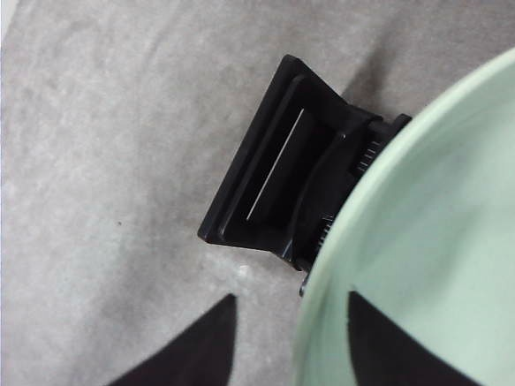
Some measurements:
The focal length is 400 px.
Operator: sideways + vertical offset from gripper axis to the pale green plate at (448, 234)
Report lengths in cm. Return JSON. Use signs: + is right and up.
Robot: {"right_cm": 5.3, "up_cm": 1.5}
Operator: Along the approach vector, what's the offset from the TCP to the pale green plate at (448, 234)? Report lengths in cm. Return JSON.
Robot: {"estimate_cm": 2.0}
